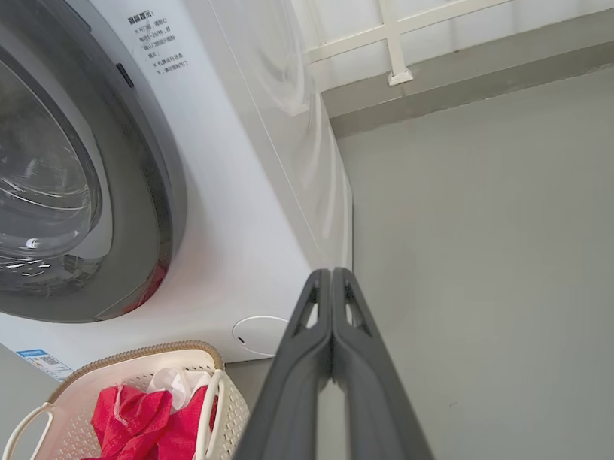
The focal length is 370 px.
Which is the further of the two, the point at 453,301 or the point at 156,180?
the point at 453,301

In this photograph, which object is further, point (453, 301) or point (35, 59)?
point (453, 301)

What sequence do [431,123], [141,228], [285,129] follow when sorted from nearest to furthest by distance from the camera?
[141,228] < [285,129] < [431,123]

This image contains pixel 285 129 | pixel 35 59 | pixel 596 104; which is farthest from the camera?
pixel 596 104

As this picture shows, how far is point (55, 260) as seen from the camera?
1.534ft

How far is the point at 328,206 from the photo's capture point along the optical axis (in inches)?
24.19

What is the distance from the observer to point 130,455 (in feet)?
1.48

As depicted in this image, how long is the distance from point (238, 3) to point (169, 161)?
200mm

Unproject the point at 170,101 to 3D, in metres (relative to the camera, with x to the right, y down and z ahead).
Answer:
(-0.127, -0.120, 0.339)

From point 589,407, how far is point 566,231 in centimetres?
30.2

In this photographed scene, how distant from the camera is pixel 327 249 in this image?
548mm

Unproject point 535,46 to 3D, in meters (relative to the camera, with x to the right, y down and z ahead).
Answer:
(0.670, -0.540, 1.015)

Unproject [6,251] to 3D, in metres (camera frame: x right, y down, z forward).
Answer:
(-0.398, 0.028, 0.487)

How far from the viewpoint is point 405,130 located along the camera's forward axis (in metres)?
1.05

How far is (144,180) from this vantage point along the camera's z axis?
34.3 cm

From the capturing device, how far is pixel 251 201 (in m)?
0.41

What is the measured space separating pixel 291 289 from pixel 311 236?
76mm

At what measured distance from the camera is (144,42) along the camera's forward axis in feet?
1.01

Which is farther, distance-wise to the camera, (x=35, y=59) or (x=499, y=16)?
(x=499, y=16)

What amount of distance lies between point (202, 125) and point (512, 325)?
490 mm

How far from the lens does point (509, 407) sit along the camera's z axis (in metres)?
0.44

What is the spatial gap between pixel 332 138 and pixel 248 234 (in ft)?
1.31

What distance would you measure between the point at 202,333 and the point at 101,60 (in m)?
0.41
